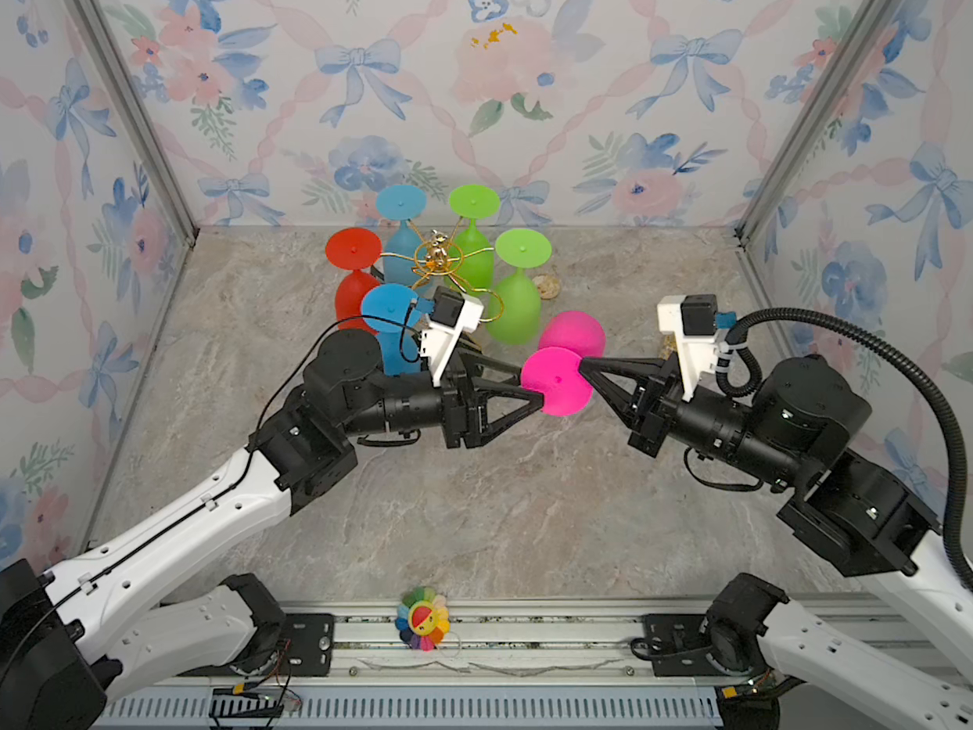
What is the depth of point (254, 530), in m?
0.494
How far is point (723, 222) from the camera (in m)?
1.271
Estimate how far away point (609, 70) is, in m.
1.000
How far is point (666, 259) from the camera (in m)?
1.190
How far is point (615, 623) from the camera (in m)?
0.789
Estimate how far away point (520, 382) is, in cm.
63.2
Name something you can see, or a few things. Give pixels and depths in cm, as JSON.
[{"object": "rainbow flower toy", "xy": [422, 619], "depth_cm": 76.8}]
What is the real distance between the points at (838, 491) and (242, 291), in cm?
97.7
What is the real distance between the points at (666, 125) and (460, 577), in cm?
84.5
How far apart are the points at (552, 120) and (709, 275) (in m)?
0.446
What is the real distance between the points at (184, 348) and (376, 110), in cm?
55.0
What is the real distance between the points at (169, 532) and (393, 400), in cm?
21.8
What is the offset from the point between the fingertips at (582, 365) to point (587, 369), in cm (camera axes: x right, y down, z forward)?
0.3, 0.4, -0.6
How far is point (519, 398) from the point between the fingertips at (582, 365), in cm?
7.9
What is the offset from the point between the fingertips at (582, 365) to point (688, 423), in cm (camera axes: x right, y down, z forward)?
8.0, 4.5, -6.9
